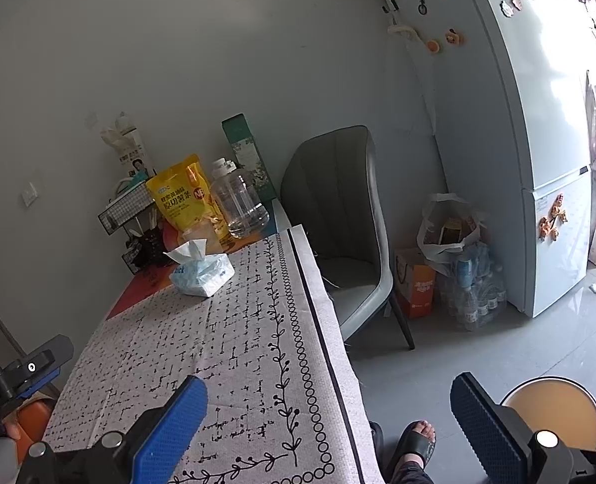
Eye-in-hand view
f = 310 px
Find the distance between the grey chair seen at <352, 226> and the surface at <82, 217>. Answer in cm. Number only. 115
Find the distance between the fridge seen at <517, 136> and the white plastic bag seen at <450, 231>. Answer in cm. Number only. 52
Find the distance between the surface at <381, 144> and the round stool seen at <552, 413>. Answer in cm. Number only. 113
Find the distance between the blue tissue pack seen at <203, 273> and the surface at <297, 140>. Answer in cm. Number only. 76
Find the distance between the surface at <234, 60> and the surface at <492, 443>. Answer in cm. Number only. 128
Find the distance between the surface at <463, 445> and the surface at <546, 283>. Answer in cm. Number only. 71
Please compare the blue tissue pack seen at <203, 273> and the grey chair seen at <352, 226> and say which is nearer to the camera. blue tissue pack
What is the depth value of the fridge seen at <517, 136> (cm)? Number only. 73
